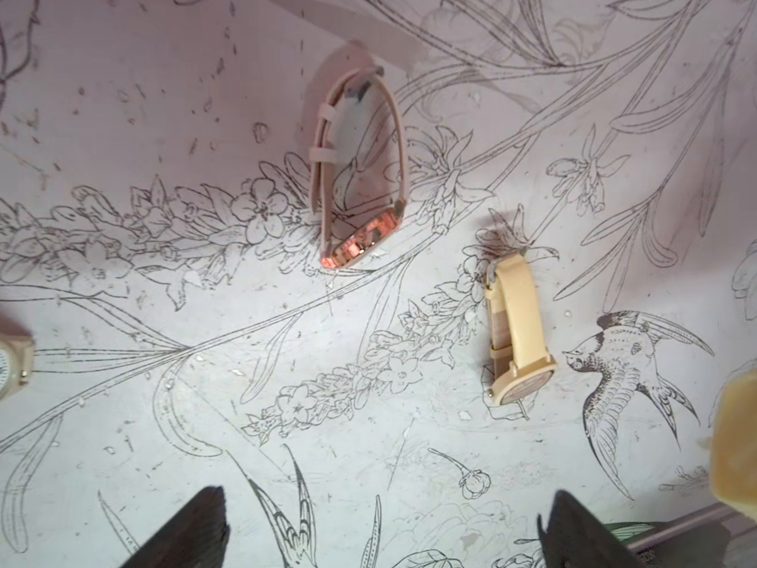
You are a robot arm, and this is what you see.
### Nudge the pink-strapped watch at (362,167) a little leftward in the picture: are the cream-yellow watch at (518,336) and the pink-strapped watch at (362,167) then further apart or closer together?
further apart

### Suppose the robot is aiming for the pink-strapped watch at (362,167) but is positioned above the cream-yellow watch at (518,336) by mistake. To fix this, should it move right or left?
left

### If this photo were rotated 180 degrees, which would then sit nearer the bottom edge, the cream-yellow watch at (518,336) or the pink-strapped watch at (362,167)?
the pink-strapped watch

